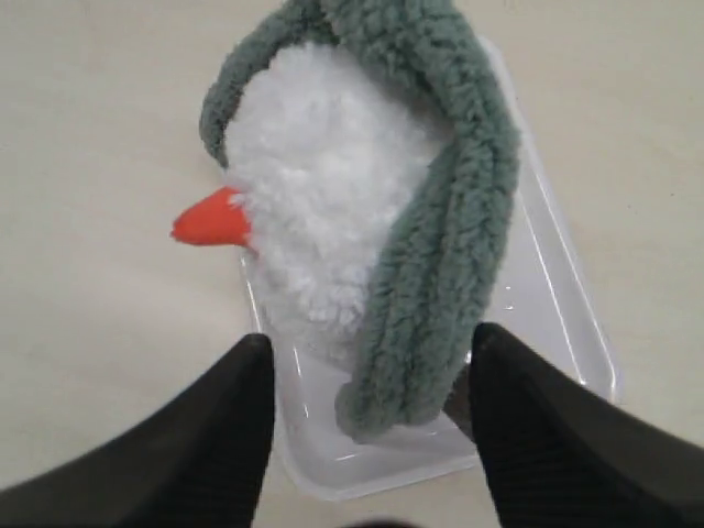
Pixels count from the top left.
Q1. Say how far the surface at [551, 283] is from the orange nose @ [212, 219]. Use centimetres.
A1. 23.2cm

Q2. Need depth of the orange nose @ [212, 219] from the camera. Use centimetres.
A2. 17.8cm

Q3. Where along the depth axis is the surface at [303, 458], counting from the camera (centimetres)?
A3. 31.0cm

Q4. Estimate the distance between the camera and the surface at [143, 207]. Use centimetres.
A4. 35.2cm

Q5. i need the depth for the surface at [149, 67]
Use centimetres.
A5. 37.7cm

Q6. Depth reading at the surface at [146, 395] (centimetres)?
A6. 32.2cm

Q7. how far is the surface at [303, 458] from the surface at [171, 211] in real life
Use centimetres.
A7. 17.3cm

